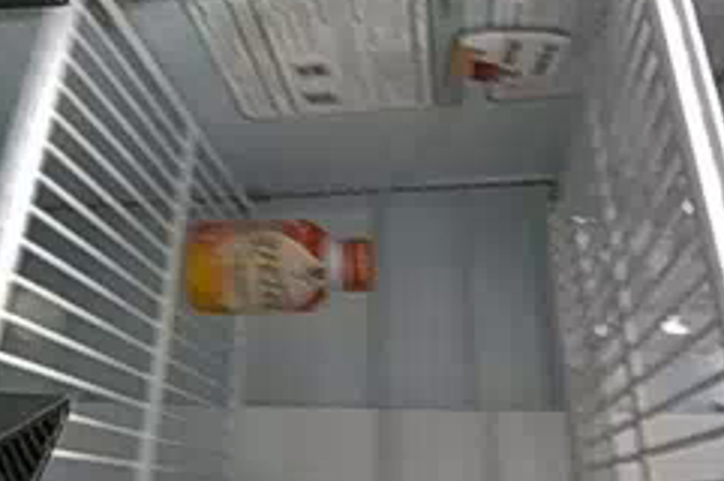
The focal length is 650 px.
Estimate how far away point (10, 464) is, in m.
0.151
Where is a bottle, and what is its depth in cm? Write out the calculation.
Position in the image: (265, 266)
Endpoints: (186, 270), (372, 263)
Size in pixels = sqrt((372 - 186)**2 + (270 - 263)**2) = 186 px
Actual size ~ 12.9 cm
Depth = focal length * actual size / size in pixels = 650 * 12.9 / 186 = 45.1 cm
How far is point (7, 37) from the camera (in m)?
0.434
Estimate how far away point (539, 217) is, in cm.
58.8
